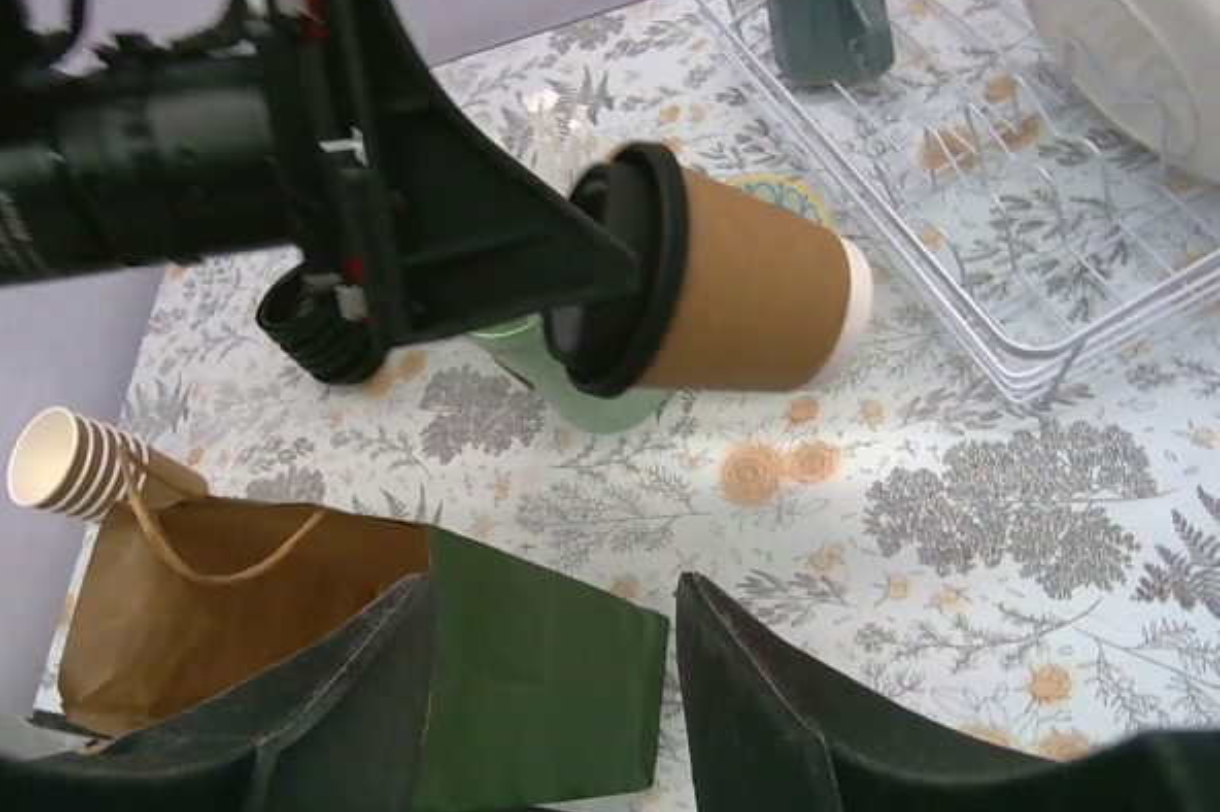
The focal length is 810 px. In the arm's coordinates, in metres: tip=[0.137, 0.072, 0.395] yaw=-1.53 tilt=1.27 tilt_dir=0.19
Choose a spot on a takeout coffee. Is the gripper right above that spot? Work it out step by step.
Takeout coffee: pixel (755, 297)
Where the gripper would land: (861, 732)
Error right in the picture ≈ 0.020 m, after correcting for the viewing angle (in raw pixels, the point is left of the landing spot)
Error up in the picture ≈ 0.122 m
Picture right, in the arm's axes = (cos(yaw), sin(yaw)) = (cos(-1.53), sin(-1.53)) = (0.041, -0.999)
Picture up, in the arm's axes = (-sin(yaw), cos(yaw)) = (0.999, 0.041)
Move = error right · picture right + error up · picture up = 0.020 · (0.041, -0.999) + 0.122 · (0.999, 0.041) = (0.123, -0.015) m
New position = tip + move = (0.137, 0.072) + (0.123, -0.015) = (0.260, 0.057) m
Distance to move = √(0.123² + (-0.015)²) = 0.124 m
Lined up (within 0.02 m)? 0.124 ≥ 0.02, so no
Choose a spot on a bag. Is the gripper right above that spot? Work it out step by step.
Bag: pixel (205, 627)
Where the gripper would land: (861, 732)
Error right in the picture ≈ -0.319 m
Error up in the picture ≈ 0.055 m
Picture right, in the arm's axes = (cos(yaw), sin(yaw)) = (cos(-1.53), sin(-1.53)) = (0.041, -0.999)
Picture up, in the arm's axes = (-sin(yaw), cos(yaw)) = (0.999, 0.041)
Move = error right · picture right + error up · picture up = -0.319 · (0.041, -0.999) + 0.055 · (0.999, 0.041) = (0.042, 0.321) m
New position = tip + move = (0.137, 0.072) + (0.042, 0.321) = (0.179, 0.393) m
Distance to move = √(0.042² + 0.321²) = 0.324 m
Lined up (within 0.02 m)? 0.324 ≥ 0.02, so no
